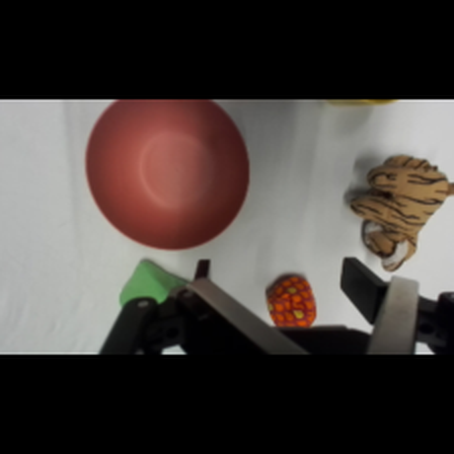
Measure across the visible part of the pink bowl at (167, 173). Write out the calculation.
Actual span ≈ 17.2 cm
Edges: (88, 174), (248, 174)
Apparent span = 248 − 88 = 160 px
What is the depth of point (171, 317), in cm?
10.1
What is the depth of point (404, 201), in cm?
27.9
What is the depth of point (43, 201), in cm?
32.2
